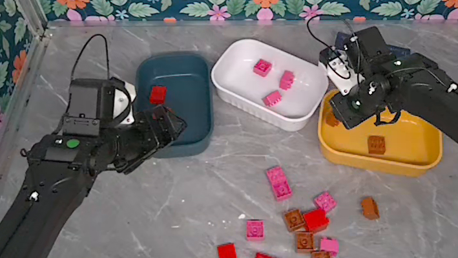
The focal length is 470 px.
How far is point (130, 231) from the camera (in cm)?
88.7
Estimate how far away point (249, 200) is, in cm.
92.9
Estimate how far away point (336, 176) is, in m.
0.965
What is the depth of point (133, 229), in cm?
89.1
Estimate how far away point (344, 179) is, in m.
0.944
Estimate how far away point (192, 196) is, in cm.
93.1
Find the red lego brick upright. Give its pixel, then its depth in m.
(227, 253), 0.854 m
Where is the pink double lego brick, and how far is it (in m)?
(281, 186), 0.925 m
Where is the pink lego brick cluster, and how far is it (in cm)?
(255, 229), 86.7 cm
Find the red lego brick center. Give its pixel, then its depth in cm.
(316, 222), 87.9 cm
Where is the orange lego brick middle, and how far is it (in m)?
(303, 242), 0.857 m
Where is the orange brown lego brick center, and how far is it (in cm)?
(294, 220), 88.7 cm
